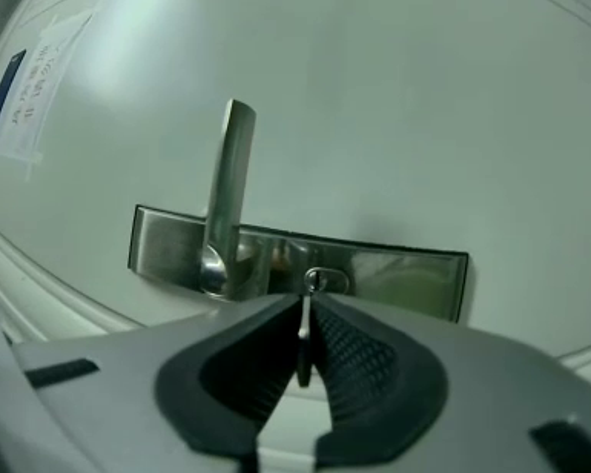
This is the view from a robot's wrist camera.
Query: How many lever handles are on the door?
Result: One lever handle
Query: is the handle at x=226, y=177 nearer to camera compared to the surface at x=447, y=146
Result: Yes
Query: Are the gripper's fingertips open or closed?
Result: Closed at the tips
Query: Depth of the lock plate at x=415, y=275 from the viewer? Answer in centimetres.
Result: 18.7
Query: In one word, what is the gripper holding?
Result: Key
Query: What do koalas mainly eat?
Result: Koalas mainly eat eucalyptus leaves.
Query: What's the range from the camera to the keyhole at x=316, y=281? Answer in centimetres.
Result: 19.4
Query: is the surface at x=372, y=203 further away than 10 cm from cam
Result: Yes
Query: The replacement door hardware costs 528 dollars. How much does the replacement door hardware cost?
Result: It costs 528 dollars.
